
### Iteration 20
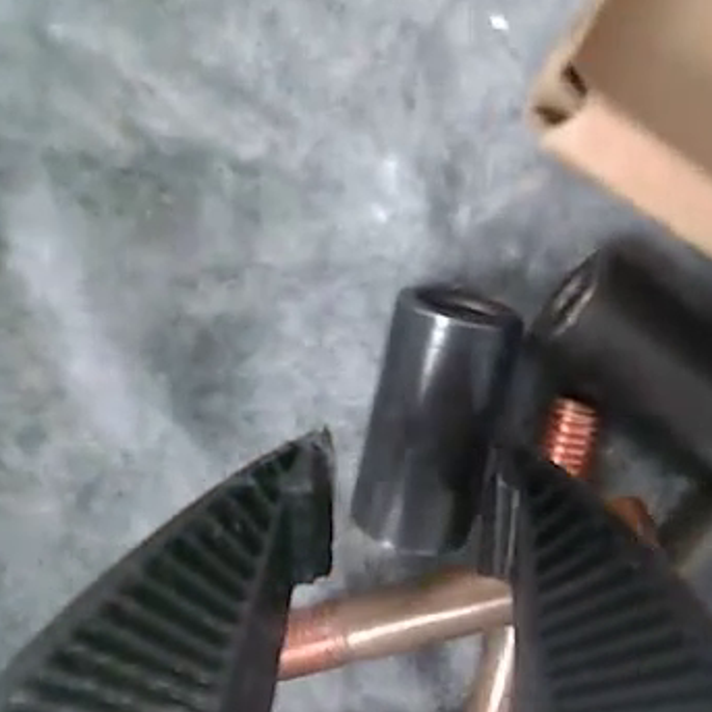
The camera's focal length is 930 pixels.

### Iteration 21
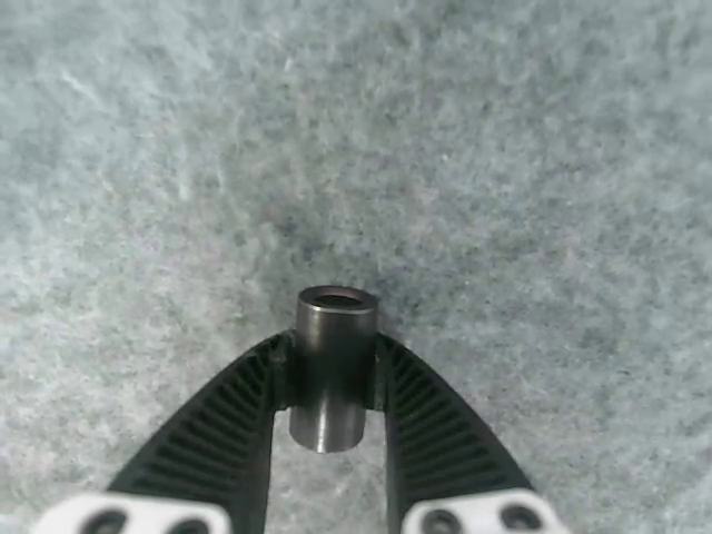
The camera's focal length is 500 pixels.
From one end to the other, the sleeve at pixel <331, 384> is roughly 0.038 meters.
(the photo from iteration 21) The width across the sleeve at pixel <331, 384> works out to 0.019 meters.
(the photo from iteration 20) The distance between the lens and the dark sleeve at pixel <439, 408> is 0.124 meters.
